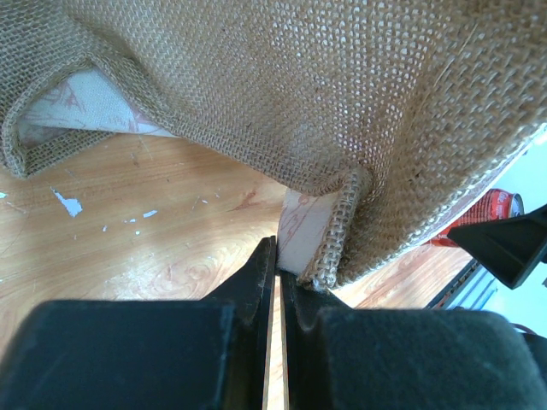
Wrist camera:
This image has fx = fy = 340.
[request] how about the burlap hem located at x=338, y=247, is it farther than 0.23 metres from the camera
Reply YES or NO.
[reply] NO
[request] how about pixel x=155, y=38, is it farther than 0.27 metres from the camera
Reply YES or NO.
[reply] NO
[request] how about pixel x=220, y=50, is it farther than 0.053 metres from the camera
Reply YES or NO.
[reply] YES
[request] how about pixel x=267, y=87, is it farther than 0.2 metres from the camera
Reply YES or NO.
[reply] NO
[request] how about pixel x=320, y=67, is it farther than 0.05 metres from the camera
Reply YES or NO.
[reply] YES
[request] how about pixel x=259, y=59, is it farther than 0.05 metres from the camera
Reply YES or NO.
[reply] YES
